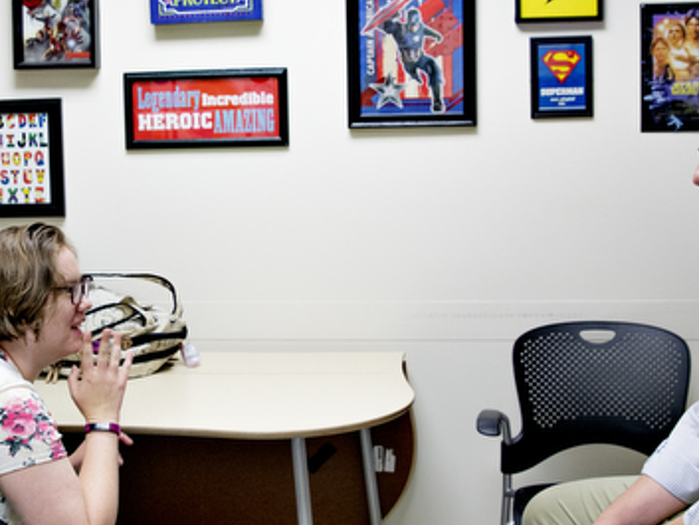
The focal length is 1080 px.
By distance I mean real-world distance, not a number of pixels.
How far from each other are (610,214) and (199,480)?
4.81 ft

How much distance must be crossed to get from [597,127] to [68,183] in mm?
1578

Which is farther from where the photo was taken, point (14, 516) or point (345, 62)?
point (345, 62)

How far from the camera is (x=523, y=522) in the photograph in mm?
2508

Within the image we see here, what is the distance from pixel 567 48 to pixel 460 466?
4.15 ft

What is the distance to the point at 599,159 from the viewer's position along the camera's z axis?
3.12 meters

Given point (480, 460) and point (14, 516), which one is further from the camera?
point (480, 460)

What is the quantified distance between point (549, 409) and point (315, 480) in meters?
0.77

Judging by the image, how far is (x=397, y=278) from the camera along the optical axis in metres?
3.20

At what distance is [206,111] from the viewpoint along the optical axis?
318 centimetres

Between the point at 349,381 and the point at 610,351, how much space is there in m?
0.70

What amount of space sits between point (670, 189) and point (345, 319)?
1.00 m

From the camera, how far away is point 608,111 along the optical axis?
10.2ft

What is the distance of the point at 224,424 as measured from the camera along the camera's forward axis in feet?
8.19

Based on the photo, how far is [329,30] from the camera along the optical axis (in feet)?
10.3

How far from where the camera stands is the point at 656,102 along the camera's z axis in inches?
121

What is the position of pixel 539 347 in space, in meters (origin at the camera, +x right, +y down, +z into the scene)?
(0.51, 0.23, 2.94)

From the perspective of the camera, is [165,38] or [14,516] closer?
[14,516]

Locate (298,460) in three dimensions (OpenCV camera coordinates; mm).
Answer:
(-125, 471, 2580)

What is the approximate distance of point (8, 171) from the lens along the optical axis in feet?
10.6

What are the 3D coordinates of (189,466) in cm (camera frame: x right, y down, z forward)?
(-49, 63, 330)
